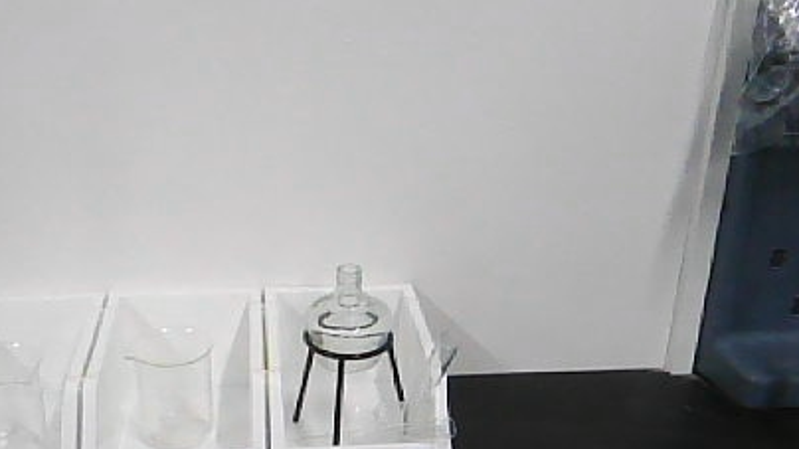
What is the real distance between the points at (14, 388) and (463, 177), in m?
0.505
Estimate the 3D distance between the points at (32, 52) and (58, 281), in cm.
22.7
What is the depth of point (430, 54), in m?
0.919
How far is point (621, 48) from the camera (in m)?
0.936
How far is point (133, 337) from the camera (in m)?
0.999
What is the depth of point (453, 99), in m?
0.939
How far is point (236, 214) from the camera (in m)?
0.968
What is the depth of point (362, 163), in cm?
95.8
